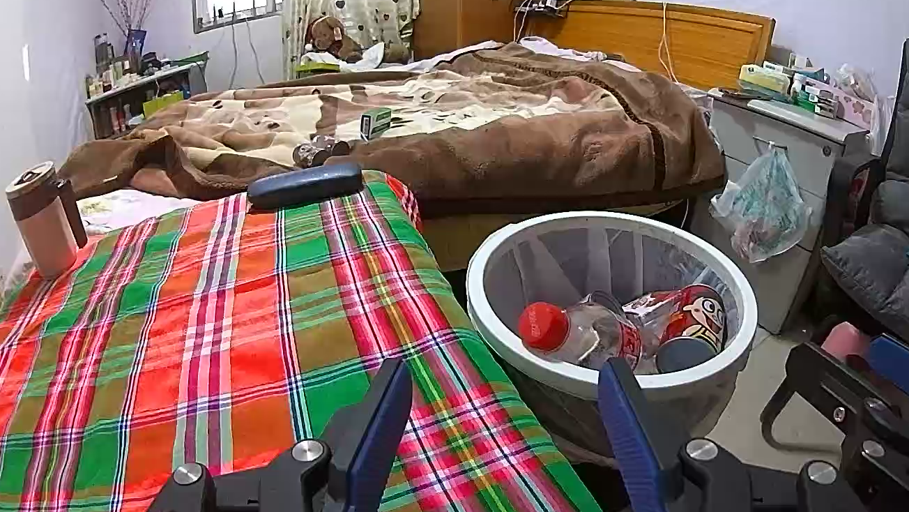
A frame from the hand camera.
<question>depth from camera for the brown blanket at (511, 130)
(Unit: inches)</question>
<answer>That's 33.8 in.</answer>
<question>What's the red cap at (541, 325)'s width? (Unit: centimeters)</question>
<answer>Roughly 3.2 cm.</answer>
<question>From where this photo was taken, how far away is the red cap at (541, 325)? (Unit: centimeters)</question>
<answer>The depth is 26.2 cm.</answer>
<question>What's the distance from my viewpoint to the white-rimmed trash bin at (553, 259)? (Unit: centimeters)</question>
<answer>43.8 cm from the camera.</answer>
